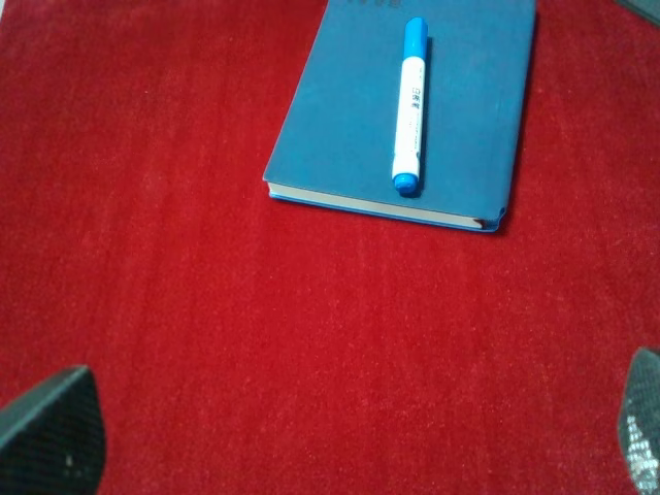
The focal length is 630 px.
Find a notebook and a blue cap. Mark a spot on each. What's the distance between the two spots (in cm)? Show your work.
Notebook: at (333, 152), depth ≈ 41.6 cm
Blue cap: at (416, 28), depth ≈ 44.4 cm
Difference across the image ≈ 10.8 cm
Depth difference = 44.4 − 41.6 = 2.8 cm
Total distance = √(difference across the image² + depth difference²) = √(10.8² + 2.8²) = 11.2 cm
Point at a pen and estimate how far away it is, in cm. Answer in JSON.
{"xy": [410, 92], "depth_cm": 41.7}
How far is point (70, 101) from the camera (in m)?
0.488
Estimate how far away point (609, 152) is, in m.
0.416
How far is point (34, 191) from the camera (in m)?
0.445
